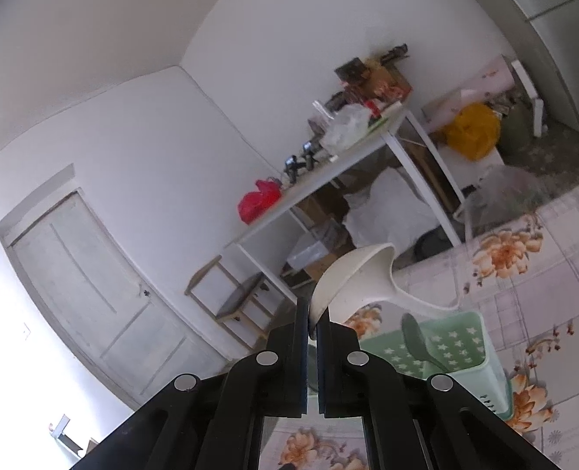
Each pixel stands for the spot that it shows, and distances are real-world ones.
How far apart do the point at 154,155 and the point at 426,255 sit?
227.7 centimetres

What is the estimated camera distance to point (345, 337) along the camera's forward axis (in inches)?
3.61

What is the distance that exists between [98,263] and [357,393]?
2.277 m

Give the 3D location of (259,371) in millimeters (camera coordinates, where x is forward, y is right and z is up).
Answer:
(71, -9, -40)

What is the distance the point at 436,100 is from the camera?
1572 millimetres

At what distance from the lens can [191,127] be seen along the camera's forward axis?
242.3 centimetres

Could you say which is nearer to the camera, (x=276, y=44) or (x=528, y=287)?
(x=528, y=287)

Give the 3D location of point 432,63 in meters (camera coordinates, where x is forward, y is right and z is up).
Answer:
(1.428, 0.985, 1.255)

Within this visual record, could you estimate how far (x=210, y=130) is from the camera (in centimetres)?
253.7

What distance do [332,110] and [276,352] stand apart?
197.5cm

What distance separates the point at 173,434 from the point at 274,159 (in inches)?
109.08

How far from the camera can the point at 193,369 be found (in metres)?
1.881

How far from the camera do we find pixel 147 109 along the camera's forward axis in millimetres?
2191

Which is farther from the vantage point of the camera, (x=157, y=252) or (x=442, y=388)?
(x=157, y=252)

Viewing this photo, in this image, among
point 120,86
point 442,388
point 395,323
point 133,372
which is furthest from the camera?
point 120,86

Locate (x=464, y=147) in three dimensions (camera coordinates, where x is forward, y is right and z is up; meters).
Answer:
(1.267, 1.008, 0.527)

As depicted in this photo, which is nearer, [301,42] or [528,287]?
[528,287]

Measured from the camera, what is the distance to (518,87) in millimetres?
1036

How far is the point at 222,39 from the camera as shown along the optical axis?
6.903 feet

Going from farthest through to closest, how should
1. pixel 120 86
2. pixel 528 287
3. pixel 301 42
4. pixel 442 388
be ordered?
pixel 120 86
pixel 301 42
pixel 528 287
pixel 442 388

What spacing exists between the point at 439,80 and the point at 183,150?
7.354 ft

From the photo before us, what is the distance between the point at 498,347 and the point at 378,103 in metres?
1.538

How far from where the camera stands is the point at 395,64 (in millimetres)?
1583
